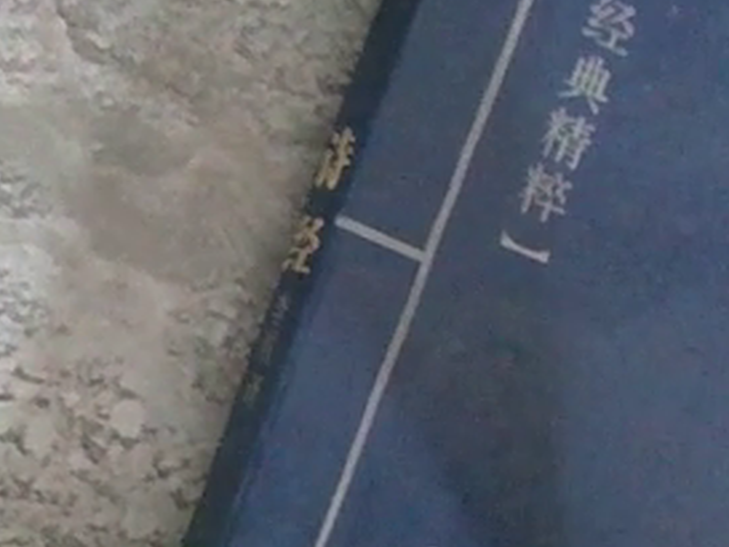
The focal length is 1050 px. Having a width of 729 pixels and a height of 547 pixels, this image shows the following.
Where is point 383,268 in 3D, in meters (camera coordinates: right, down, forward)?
(0.001, 0.000, 0.092)

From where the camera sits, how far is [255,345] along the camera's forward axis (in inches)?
3.74

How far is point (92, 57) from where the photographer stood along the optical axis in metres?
0.090

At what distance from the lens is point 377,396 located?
0.092m

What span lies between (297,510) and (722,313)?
1.82 inches

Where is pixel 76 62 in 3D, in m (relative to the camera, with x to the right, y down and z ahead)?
(-0.025, -0.018, 0.089)

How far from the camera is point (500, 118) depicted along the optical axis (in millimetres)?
95

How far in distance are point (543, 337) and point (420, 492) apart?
0.018 metres

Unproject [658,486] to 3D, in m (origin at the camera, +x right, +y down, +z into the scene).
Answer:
(0.028, 0.021, 0.105)

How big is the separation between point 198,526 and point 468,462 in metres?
0.025

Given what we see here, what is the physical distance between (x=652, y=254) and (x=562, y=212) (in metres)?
0.011

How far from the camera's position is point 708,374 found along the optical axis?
0.106 m

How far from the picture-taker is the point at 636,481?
0.104 metres

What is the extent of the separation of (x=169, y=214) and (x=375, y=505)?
0.104ft

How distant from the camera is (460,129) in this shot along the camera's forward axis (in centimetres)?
9.3

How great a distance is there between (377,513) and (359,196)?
0.028 metres

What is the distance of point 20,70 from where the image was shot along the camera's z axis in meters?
0.087

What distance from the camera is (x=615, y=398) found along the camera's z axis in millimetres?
102
